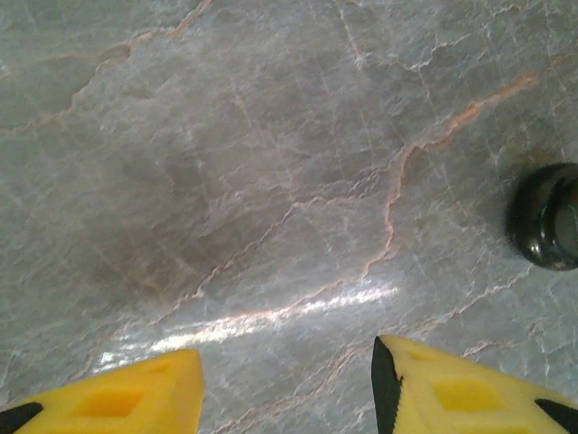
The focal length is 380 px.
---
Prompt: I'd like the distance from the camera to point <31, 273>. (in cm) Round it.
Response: About 12 cm.

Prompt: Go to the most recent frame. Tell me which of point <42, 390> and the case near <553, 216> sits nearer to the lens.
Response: Point <42, 390>.

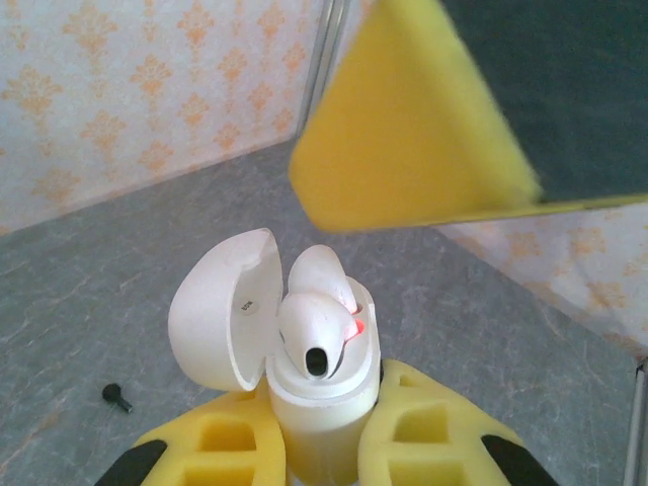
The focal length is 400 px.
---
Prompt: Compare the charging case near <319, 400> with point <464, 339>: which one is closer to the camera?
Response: The charging case near <319, 400>.

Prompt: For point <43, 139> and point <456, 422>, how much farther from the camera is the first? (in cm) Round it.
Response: About 40 cm.

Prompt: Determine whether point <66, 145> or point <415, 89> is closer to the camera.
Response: Point <415, 89>.

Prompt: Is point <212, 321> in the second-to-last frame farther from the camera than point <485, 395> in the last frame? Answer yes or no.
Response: No.

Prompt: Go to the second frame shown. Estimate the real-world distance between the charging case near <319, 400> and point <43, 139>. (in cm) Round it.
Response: About 54 cm.

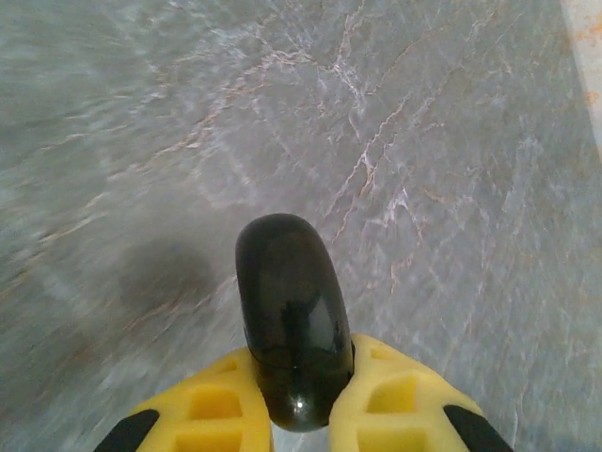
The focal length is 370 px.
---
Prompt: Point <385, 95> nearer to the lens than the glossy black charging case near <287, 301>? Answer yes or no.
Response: No.

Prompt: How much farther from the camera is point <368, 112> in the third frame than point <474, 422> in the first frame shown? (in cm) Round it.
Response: 13 cm.

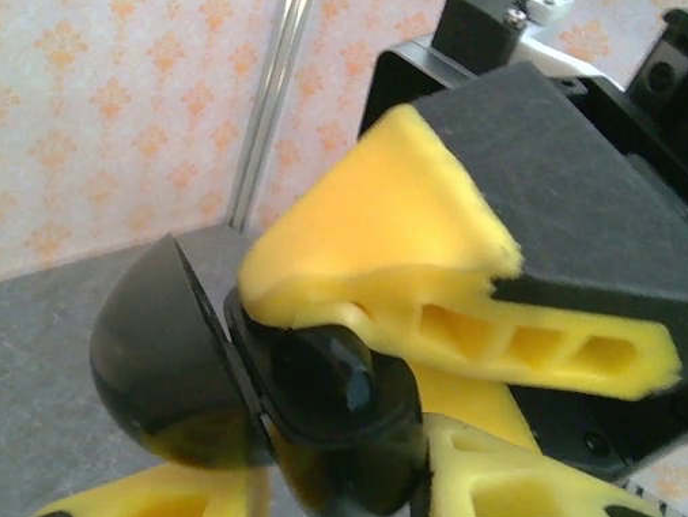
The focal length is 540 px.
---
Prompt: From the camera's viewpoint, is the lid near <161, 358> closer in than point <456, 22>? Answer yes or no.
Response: Yes.

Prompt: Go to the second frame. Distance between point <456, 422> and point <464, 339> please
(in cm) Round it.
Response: About 51 cm.

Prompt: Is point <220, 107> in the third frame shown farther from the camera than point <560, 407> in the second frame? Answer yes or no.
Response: No.

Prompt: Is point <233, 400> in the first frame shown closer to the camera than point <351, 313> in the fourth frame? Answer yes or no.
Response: No.

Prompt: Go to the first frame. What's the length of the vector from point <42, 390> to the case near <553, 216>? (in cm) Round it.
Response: About 21 cm.

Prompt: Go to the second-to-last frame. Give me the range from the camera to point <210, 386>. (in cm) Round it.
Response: About 7 cm.

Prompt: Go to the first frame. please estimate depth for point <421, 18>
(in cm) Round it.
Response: About 15 cm.

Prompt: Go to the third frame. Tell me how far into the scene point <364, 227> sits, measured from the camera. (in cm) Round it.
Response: About 18 cm.

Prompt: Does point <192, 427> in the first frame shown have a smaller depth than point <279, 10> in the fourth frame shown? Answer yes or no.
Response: Yes.

